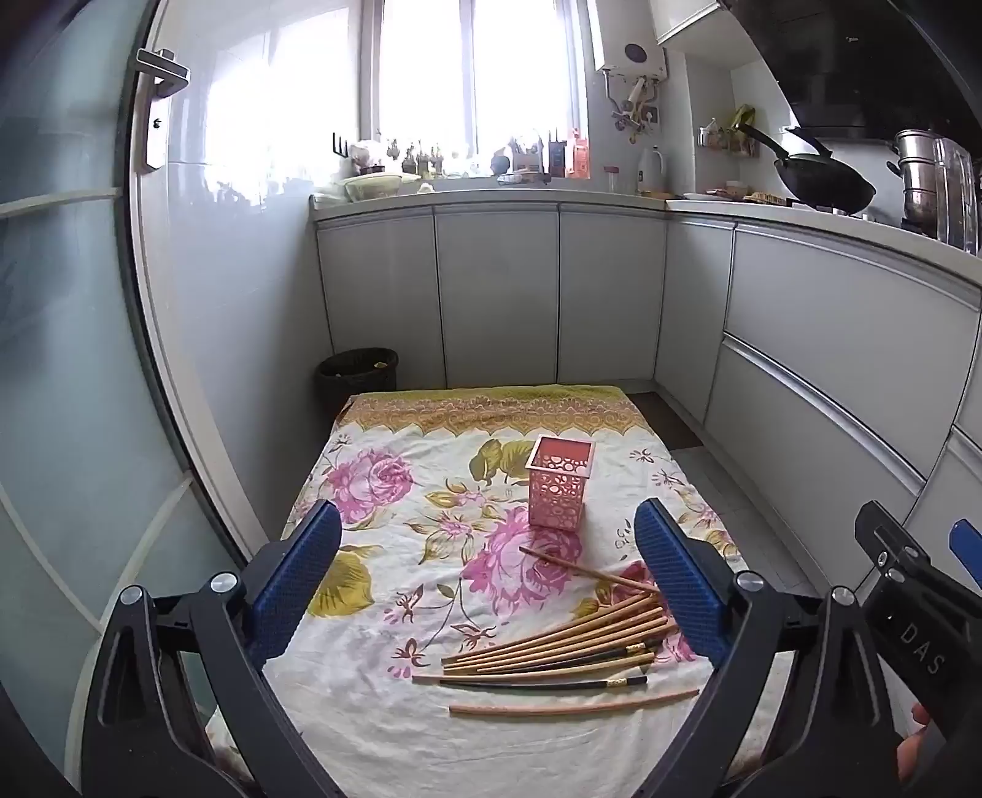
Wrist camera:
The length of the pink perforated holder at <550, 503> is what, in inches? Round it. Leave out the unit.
5
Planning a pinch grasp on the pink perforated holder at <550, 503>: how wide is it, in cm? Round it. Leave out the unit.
7
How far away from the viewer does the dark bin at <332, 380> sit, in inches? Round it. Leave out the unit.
39
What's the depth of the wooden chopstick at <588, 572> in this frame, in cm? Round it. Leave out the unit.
40
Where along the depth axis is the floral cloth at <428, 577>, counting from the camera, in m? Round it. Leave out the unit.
0.41
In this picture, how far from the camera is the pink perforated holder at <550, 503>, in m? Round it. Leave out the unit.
0.46
